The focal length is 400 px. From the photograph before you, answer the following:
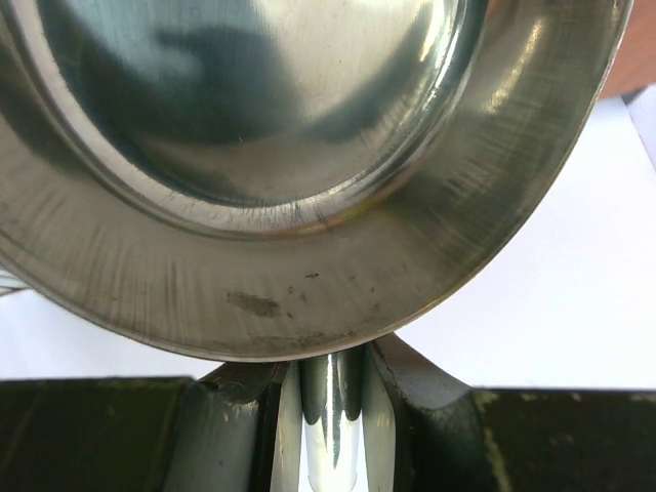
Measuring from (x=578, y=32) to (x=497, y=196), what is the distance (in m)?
0.05

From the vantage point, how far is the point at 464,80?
0.388ft

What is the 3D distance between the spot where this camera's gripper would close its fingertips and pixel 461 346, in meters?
0.35

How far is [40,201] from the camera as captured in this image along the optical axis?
0.09m

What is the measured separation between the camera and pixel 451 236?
111 millimetres

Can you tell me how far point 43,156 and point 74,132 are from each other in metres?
0.01

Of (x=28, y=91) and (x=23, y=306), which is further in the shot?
(x=23, y=306)

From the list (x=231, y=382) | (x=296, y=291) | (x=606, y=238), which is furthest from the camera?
(x=606, y=238)

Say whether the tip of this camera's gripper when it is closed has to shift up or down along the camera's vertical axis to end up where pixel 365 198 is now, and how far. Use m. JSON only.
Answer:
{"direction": "up", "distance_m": 0.034}

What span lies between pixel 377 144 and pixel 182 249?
6.4 centimetres

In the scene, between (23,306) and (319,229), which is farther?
(23,306)

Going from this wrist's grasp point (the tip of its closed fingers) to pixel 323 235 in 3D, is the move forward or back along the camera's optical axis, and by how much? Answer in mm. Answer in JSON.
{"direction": "back", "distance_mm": 34}

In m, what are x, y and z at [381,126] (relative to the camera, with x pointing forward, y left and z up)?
(0.121, -0.014, 0.038)

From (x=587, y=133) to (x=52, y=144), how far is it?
566mm

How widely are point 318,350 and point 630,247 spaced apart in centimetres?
51.4

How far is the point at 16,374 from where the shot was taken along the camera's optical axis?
478mm

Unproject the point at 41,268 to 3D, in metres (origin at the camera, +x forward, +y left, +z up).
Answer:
(0.081, 0.060, -0.003)

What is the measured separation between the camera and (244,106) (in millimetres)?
111

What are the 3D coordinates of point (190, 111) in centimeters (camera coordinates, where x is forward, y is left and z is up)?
(10.8, 3.9, 3.8)

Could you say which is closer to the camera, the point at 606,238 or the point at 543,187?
the point at 543,187

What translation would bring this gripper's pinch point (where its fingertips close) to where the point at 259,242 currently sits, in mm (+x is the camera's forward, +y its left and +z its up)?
(-38, 20, 21)

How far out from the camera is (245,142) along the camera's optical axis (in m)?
0.11

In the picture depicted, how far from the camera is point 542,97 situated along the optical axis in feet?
0.36

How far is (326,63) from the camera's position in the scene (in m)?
0.11

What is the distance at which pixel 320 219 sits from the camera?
0.12 meters

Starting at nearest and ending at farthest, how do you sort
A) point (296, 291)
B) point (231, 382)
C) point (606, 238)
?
point (231, 382)
point (296, 291)
point (606, 238)

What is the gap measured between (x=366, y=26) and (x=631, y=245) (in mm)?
492
